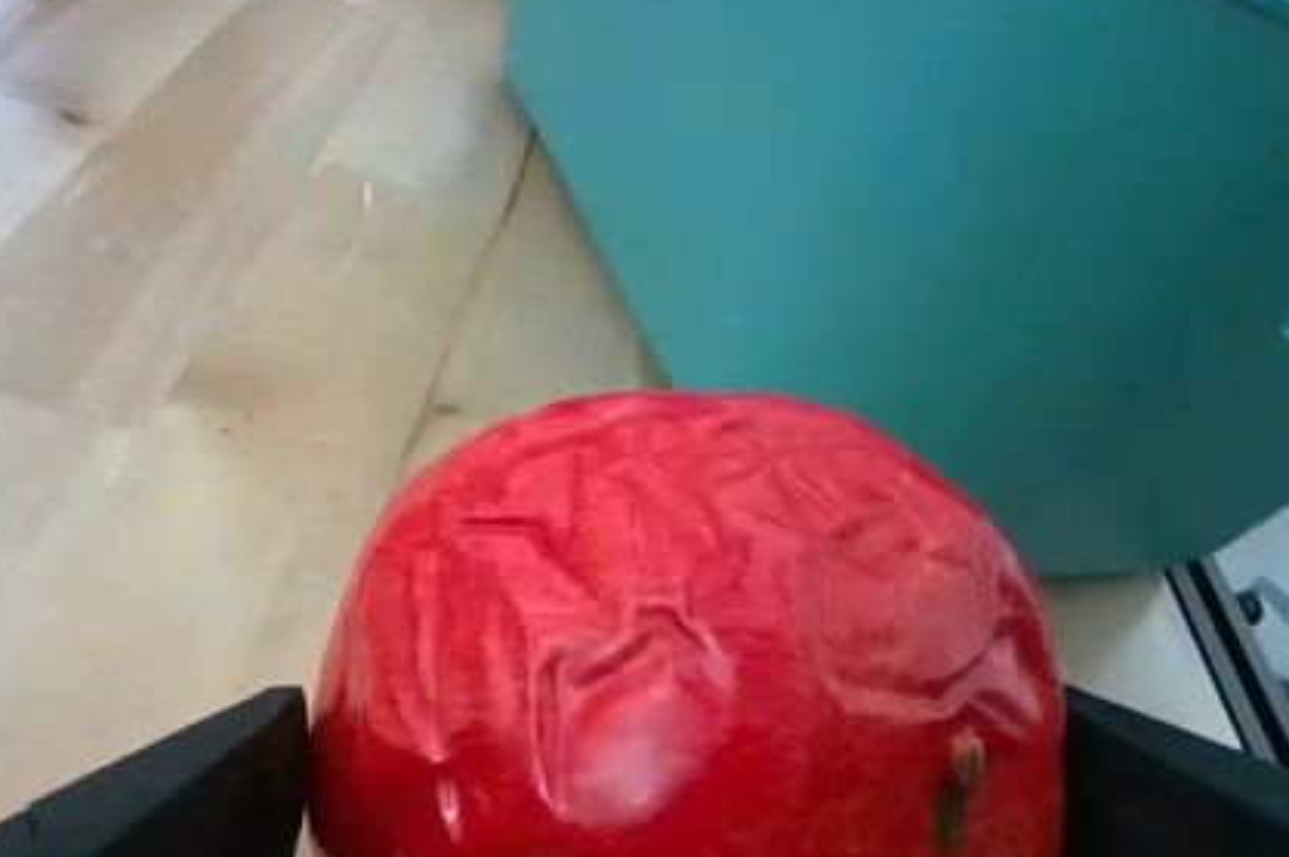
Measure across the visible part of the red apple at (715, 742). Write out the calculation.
Real size ≈ 6.9 cm
Opposite edges: (316, 742), (1062, 742)
Size in pixels = 1062 - 316 = 746 px
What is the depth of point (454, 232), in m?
0.246
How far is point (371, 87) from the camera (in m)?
0.282
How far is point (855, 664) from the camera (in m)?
0.080
